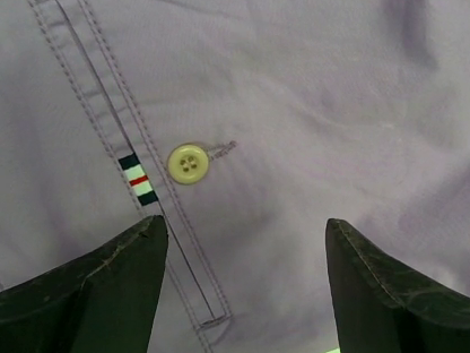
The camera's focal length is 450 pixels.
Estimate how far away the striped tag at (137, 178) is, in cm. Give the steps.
Physical span ≈ 1.9 cm
Endpoints: (126, 156), (149, 202)
Span in the image = √((149 − 126)² + (202 − 156)²) = 51 px
Distance from the camera = focal length × physical span / span in the image = 450 × 1.9 / 51 = 16.8 cm
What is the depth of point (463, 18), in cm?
16.4
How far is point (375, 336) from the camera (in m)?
0.085
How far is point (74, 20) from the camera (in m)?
0.135
